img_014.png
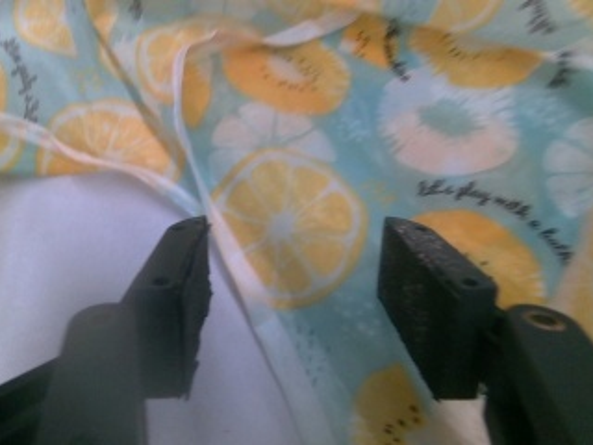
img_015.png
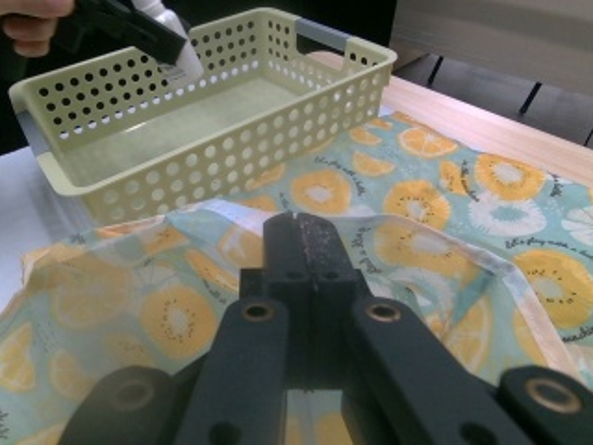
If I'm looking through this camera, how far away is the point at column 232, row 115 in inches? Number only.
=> 17.5
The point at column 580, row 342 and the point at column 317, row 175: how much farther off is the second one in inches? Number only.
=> 3.4
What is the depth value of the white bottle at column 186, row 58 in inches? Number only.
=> 11.9
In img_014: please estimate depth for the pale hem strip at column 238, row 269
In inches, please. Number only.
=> 4.7
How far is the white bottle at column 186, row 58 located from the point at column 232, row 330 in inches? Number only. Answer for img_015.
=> 11.2
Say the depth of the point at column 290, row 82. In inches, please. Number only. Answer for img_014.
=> 5.6
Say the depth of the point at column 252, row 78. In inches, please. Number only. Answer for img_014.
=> 5.4
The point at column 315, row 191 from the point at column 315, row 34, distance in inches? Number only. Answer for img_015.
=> 7.5
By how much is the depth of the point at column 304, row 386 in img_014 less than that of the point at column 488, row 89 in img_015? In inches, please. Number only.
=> 68.1
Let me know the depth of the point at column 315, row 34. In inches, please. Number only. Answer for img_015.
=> 16.2
